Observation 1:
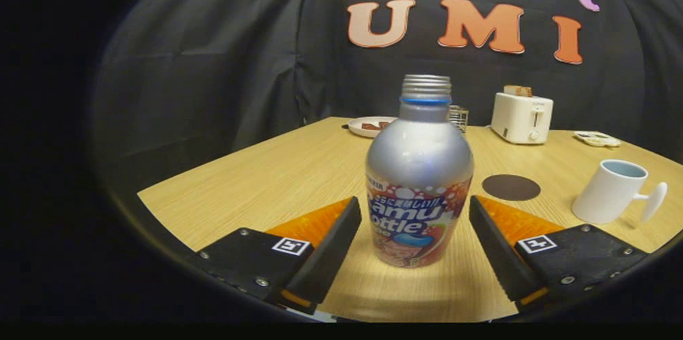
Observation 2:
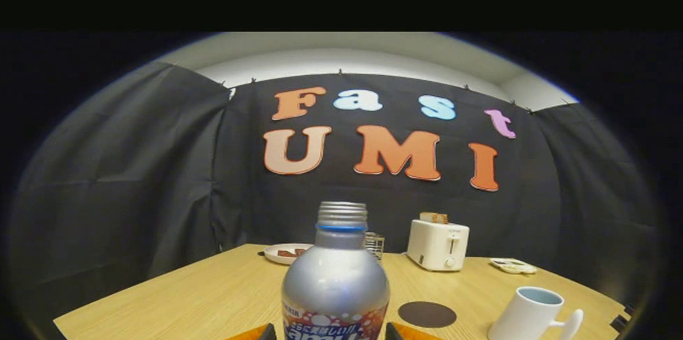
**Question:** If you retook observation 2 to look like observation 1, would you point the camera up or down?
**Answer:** down

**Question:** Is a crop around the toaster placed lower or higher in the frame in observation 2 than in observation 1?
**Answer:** lower

